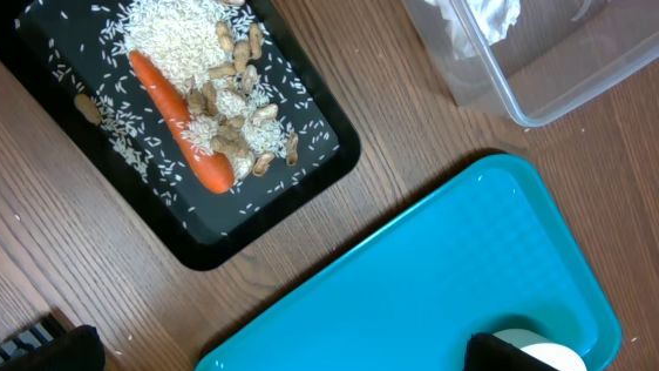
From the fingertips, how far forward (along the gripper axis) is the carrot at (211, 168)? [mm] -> 236 millimetres forward.
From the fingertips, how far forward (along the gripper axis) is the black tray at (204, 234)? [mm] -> 248 millimetres forward.
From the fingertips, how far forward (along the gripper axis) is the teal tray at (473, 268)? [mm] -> 263 millimetres forward.
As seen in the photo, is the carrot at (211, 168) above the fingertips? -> Yes.
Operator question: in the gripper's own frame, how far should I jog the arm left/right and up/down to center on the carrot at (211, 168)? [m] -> To center the carrot at (211, 168) on the tool axis, the gripper moves 0.062 metres left and 0.037 metres down.
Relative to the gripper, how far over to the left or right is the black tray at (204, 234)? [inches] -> 3.0 inches left.
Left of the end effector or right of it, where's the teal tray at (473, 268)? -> Hmm, right.
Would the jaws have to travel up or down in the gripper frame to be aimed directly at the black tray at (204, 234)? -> Go down.
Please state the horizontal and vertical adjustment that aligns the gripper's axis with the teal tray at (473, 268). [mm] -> Move the gripper 198 millimetres right and 156 millimetres down.
